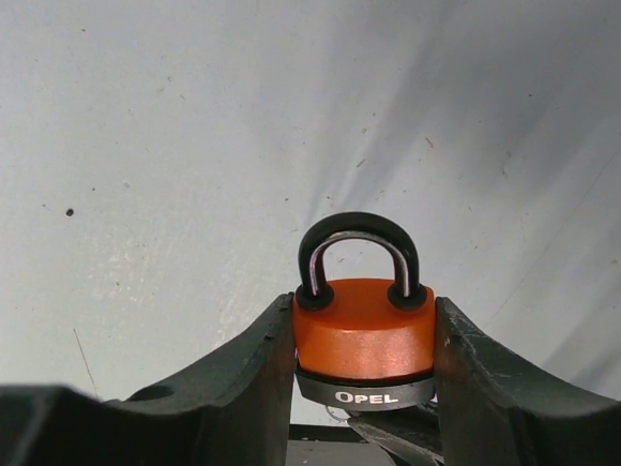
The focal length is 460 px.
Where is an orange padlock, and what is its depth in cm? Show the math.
Location: (362, 318)
Endpoints: (292, 311), (435, 311)
Size in pixels = 435 - 292 = 143 px
True size ≈ 4.2 cm
Depth = focal length × true size / size in pixels = 460 × 4.2 / 143 = 13.5 cm
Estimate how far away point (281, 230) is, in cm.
24.8
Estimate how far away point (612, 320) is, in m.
0.388
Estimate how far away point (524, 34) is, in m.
0.216
